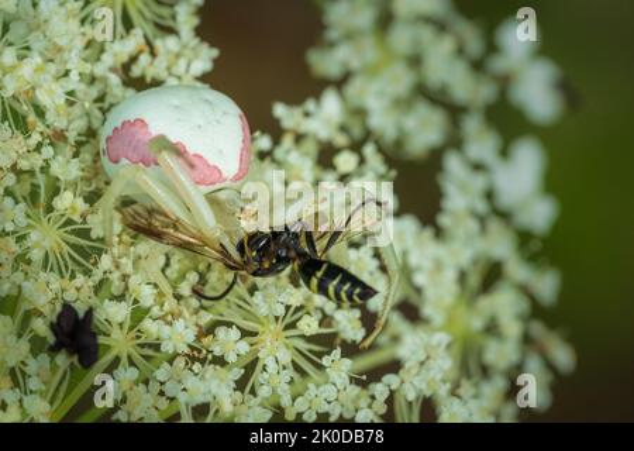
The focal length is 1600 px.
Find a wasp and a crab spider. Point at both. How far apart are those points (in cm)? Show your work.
Wasp: pixel (262, 254), depth: about 7.7 cm
Crab spider: pixel (176, 157), depth: about 7.7 cm
Difference across the image: about 0.6 cm
Depth difference = 7.7 - 7.7 = 0.0 cm
Total distance = sqrt(difference across the image^2 + depth difference^2) = sqrt(0.6^2 + 0.0^2) = 0.6 cm
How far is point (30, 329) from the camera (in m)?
0.08
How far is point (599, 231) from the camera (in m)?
0.10
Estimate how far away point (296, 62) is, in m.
0.10
